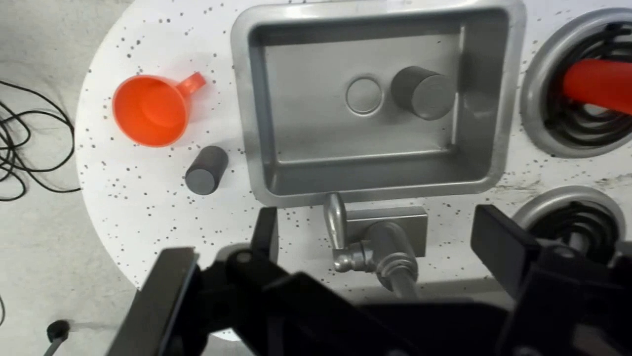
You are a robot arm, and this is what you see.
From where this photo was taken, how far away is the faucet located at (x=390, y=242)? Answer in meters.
0.324 m

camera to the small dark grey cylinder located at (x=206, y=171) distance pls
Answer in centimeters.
28.9 cm

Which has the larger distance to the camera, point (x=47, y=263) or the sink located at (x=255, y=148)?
point (x=47, y=263)

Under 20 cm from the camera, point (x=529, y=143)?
no

